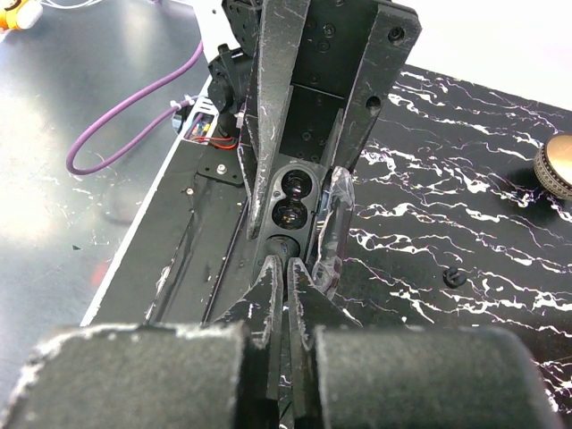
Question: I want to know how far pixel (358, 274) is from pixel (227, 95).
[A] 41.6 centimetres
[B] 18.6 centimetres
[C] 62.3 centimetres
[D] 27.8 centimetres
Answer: D

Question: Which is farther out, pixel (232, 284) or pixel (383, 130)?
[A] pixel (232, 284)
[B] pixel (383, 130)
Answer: B

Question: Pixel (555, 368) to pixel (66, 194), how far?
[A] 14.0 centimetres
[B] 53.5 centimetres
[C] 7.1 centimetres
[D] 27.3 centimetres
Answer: B

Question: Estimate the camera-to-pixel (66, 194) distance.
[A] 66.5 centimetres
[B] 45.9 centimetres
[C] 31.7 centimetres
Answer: B

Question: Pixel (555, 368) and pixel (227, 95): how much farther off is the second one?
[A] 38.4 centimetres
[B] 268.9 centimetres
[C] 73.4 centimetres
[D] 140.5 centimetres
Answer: A

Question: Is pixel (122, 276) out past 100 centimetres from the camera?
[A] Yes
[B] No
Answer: B

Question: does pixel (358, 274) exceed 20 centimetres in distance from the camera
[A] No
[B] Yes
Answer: B

